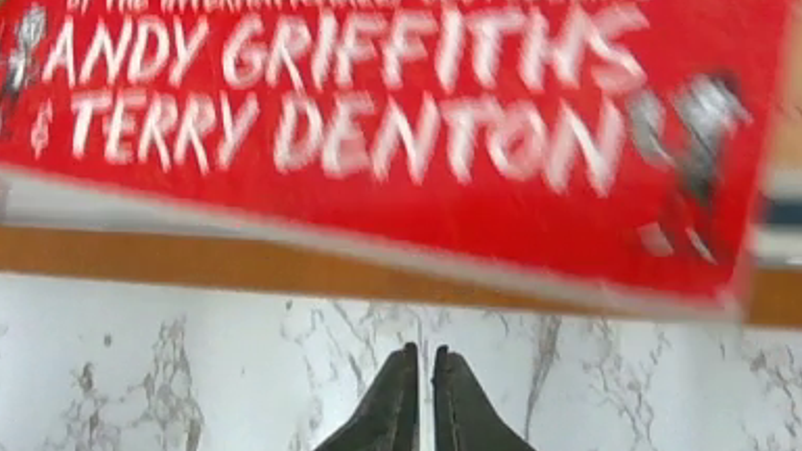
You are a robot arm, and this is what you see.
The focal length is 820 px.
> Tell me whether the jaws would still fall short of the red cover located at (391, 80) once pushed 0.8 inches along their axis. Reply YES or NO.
NO
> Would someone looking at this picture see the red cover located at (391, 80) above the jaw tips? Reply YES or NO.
YES
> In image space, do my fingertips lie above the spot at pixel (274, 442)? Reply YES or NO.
YES
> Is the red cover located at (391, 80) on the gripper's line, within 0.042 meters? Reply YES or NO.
NO
